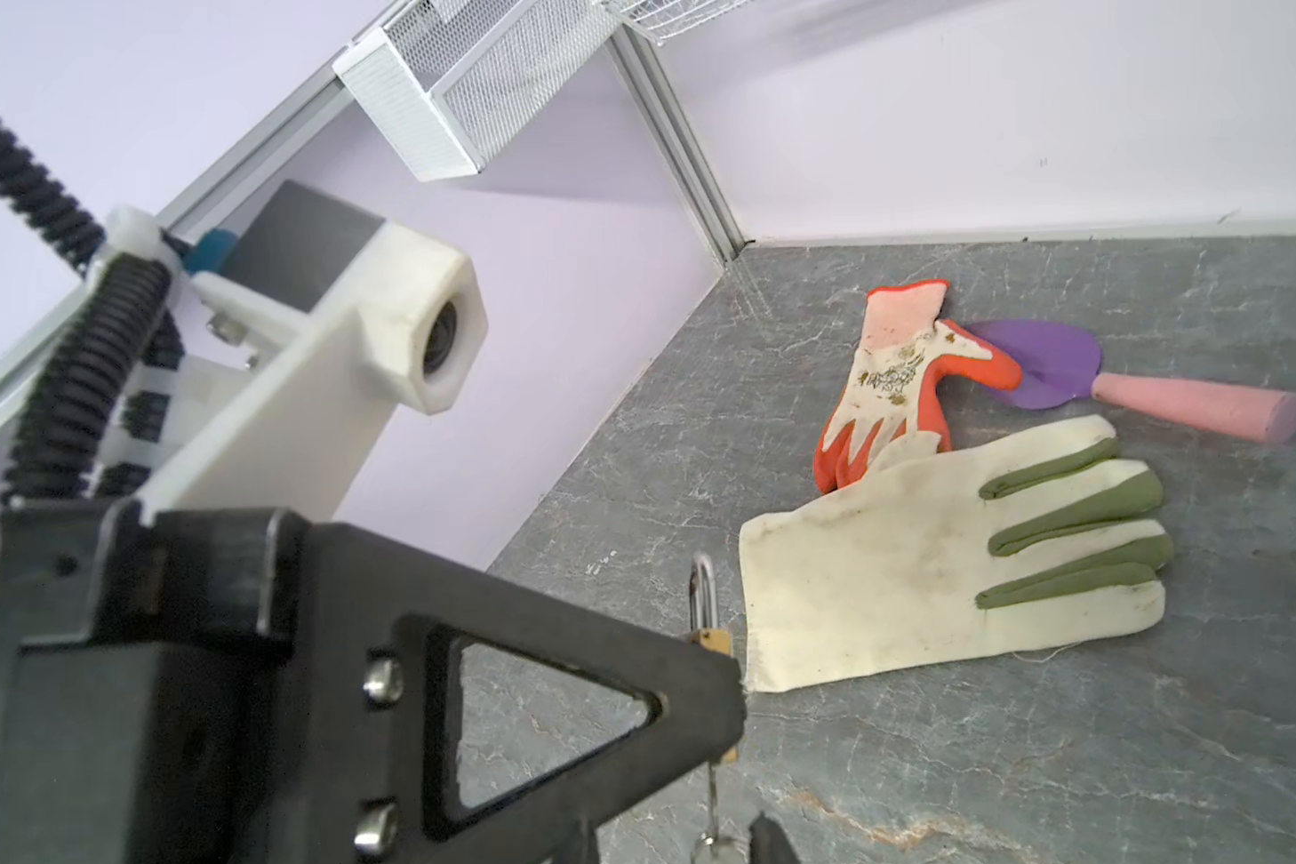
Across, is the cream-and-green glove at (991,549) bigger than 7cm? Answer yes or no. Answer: Yes.
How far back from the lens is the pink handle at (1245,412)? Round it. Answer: 31cm.
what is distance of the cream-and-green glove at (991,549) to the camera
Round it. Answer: 37cm.
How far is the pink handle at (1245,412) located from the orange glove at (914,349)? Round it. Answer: 22cm.
